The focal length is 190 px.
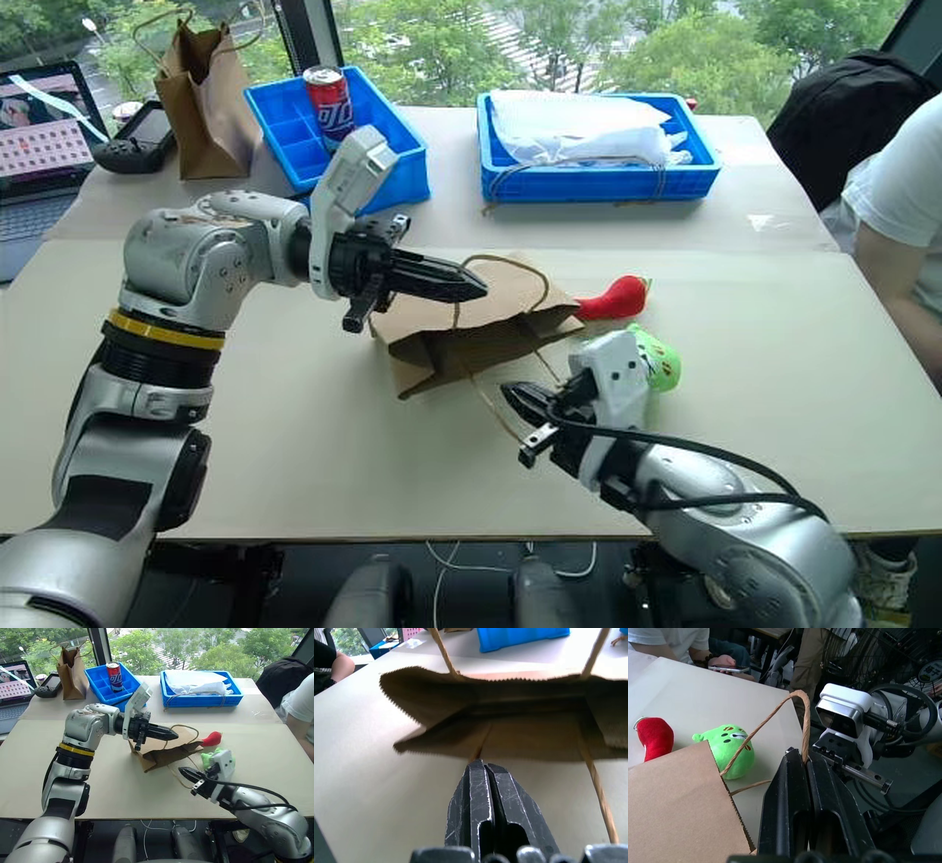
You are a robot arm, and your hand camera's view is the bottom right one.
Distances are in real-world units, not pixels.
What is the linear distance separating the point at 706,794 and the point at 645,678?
0.44 m

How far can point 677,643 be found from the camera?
28.72 inches

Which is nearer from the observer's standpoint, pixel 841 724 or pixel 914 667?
pixel 841 724

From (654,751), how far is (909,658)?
2.108 feet

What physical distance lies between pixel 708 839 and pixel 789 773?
0.211 ft

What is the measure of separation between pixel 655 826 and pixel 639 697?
1.186ft

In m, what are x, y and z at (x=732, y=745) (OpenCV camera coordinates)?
(-0.074, -0.003, 0.272)

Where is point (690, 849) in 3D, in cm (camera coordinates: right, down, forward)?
(-4.9, 5.2, 9.8)

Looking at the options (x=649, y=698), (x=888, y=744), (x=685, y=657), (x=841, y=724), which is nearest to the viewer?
(x=841, y=724)

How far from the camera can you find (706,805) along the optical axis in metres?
0.11

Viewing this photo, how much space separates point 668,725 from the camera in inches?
11.17

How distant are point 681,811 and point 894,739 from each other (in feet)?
0.88

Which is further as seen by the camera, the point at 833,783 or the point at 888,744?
the point at 888,744

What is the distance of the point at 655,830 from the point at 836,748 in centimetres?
16.5

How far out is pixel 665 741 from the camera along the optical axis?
0.862ft

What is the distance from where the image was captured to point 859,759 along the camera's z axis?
0.735 feet

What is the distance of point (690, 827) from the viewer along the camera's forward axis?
0.346 ft

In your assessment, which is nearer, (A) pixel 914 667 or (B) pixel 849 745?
(B) pixel 849 745

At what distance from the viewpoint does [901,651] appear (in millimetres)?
543

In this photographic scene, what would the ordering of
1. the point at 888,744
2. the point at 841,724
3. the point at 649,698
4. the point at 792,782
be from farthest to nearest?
1. the point at 649,698
2. the point at 888,744
3. the point at 841,724
4. the point at 792,782

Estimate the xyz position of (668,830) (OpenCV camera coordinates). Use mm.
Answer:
(-64, 46, 104)

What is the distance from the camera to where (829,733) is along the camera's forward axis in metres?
0.23

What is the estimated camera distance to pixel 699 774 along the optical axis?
131 millimetres
